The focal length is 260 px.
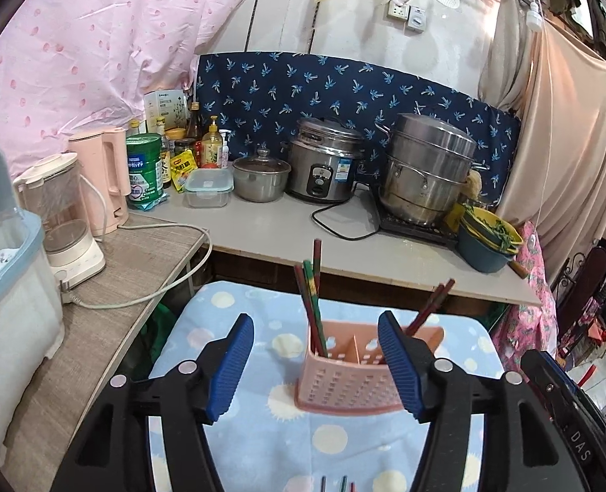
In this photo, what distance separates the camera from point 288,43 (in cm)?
84.5

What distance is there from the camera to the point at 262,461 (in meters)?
0.242

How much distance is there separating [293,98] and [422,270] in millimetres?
796

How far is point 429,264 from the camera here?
648mm

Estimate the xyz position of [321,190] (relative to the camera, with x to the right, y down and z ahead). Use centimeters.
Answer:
(5.8, -17.6, 79.4)

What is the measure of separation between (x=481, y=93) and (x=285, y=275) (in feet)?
3.929

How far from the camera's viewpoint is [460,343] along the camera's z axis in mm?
450

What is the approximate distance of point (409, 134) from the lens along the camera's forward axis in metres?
0.632

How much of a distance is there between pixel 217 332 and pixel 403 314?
38.5 centimetres

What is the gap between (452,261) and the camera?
0.686m

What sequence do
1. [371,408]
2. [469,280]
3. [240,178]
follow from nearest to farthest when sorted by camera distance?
[371,408] < [469,280] < [240,178]

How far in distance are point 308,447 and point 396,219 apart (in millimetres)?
661

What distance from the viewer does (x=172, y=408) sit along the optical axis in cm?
5.5

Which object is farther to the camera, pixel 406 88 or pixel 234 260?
pixel 406 88

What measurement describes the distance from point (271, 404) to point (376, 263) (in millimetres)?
412

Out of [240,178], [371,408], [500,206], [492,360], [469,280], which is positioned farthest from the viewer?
[500,206]

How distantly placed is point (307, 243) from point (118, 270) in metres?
0.445

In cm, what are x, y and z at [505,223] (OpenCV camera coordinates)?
(71.0, -8.2, 68.9)

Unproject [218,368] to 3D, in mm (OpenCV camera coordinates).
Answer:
(-29, 41, 76)

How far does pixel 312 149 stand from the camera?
2.416 ft

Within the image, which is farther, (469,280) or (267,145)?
(267,145)

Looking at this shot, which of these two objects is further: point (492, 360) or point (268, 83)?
point (268, 83)

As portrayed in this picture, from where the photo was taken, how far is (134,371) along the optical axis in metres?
0.465
